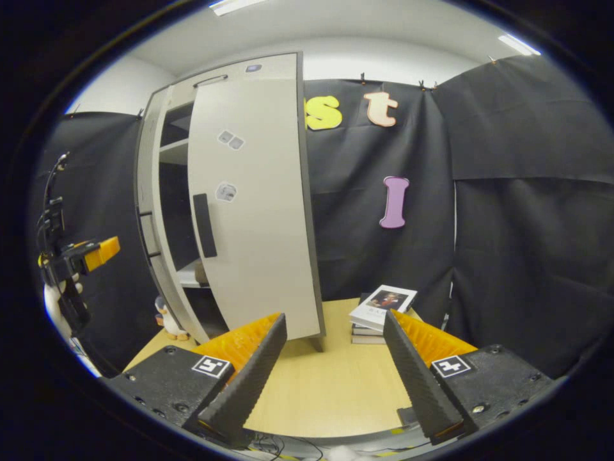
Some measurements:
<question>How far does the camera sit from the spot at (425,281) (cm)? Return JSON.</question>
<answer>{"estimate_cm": 98.1}</answer>
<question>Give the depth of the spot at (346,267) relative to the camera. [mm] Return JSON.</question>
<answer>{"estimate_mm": 1026}</answer>
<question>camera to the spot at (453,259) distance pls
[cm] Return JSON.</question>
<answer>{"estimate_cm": 92.4}</answer>
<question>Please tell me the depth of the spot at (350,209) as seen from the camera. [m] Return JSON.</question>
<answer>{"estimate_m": 0.983}</answer>
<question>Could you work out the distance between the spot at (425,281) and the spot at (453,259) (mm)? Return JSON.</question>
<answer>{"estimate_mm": 222}</answer>
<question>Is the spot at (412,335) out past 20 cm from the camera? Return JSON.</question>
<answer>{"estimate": false}</answer>
